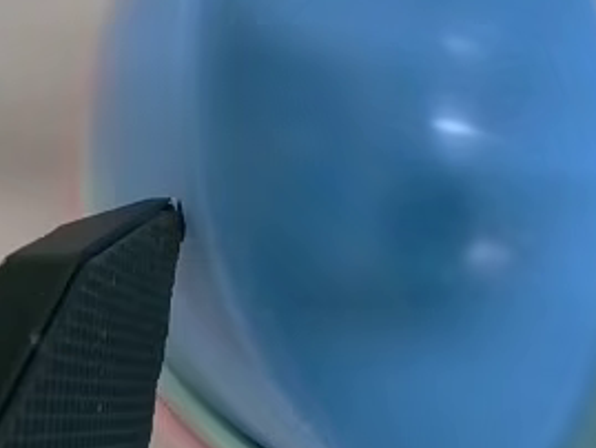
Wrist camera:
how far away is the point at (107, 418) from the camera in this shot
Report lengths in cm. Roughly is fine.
8
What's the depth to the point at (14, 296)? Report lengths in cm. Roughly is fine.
8
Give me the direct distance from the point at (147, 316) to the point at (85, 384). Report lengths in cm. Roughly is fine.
2
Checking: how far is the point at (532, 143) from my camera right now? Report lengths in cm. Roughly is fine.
21
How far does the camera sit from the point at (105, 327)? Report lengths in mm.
83
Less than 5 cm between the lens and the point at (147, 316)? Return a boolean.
false
